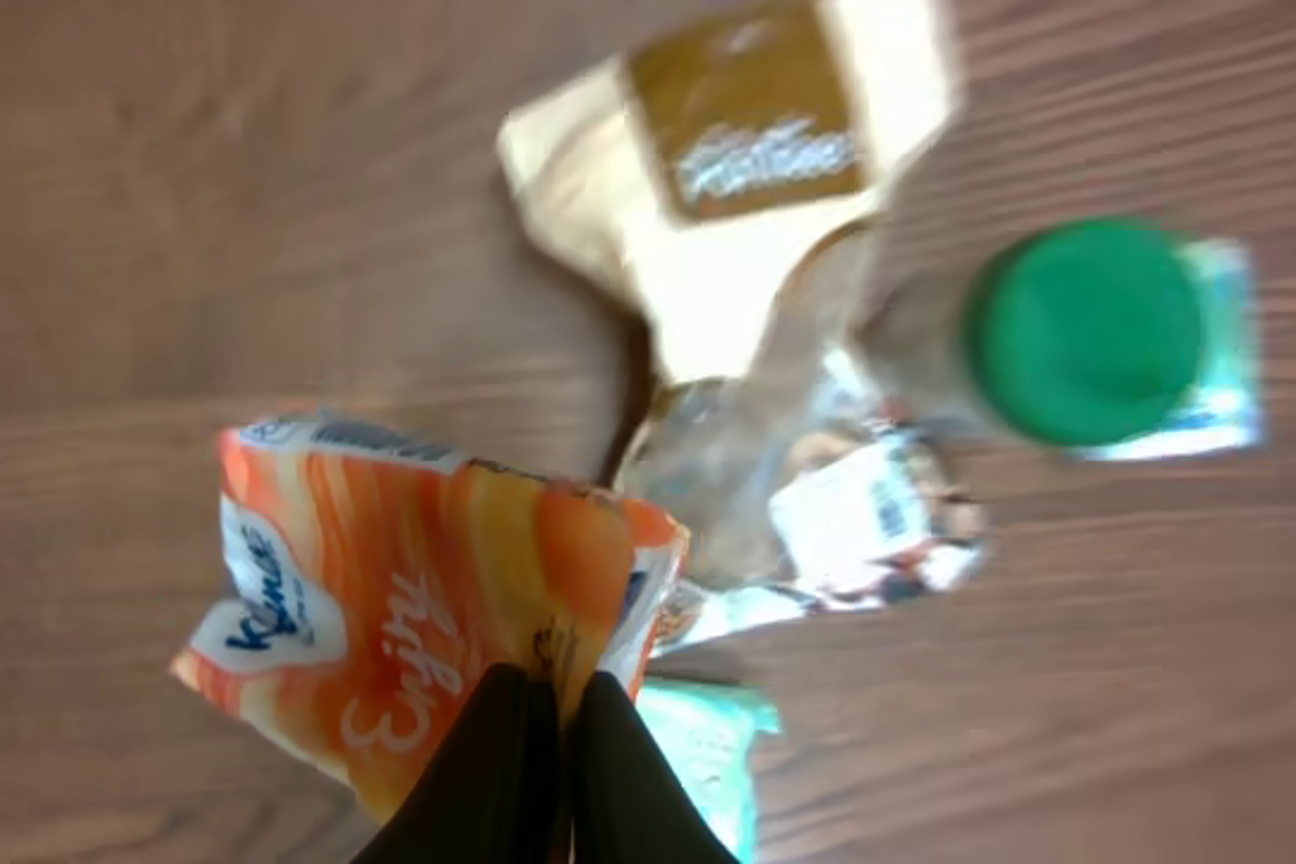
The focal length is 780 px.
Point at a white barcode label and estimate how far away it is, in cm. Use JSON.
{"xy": [848, 512], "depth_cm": 27.8}
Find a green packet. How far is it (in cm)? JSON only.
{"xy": [704, 718], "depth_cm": 28.4}
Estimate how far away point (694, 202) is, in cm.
22.7
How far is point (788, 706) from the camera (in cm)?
30.8
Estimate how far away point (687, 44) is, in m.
0.241
